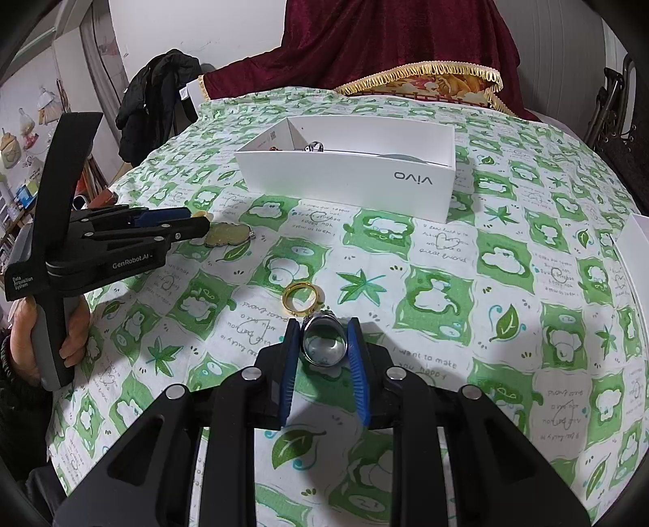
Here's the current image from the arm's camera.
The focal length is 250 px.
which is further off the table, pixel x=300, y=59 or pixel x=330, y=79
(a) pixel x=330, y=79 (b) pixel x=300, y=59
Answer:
(b)
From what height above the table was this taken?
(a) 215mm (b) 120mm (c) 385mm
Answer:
(b)
